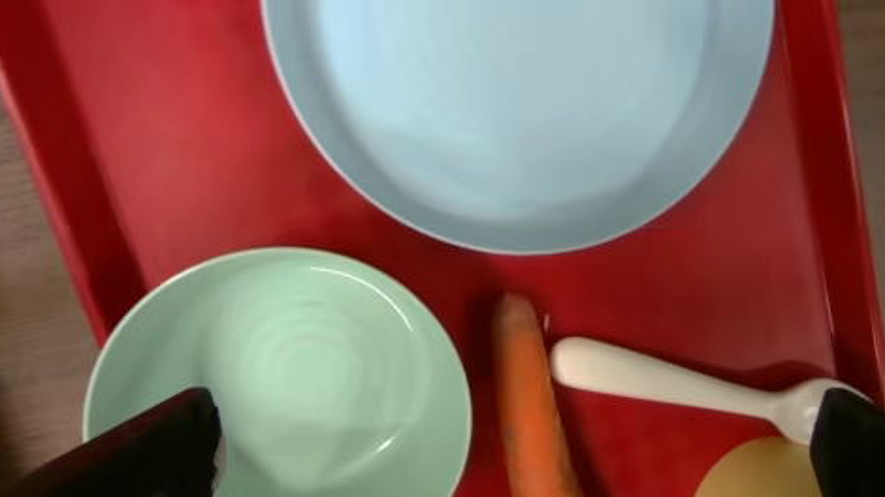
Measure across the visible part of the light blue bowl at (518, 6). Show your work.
Actual span ≈ 18.1 cm
Edges: (275, 59), (765, 59)
Span in the image = 765 - 275 = 490 px
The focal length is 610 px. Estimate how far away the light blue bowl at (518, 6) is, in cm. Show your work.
Depth = focal length × actual span / span in the image = 610 × 18.1 / 490 = 22.5 cm
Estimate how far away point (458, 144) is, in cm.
23.8
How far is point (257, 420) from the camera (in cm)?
23.9
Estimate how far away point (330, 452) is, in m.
0.245
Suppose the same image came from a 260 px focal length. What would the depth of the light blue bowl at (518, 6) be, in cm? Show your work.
Depth = focal length × actual span / span in the image = 260 × 18.1 / 490 = 9.6 cm
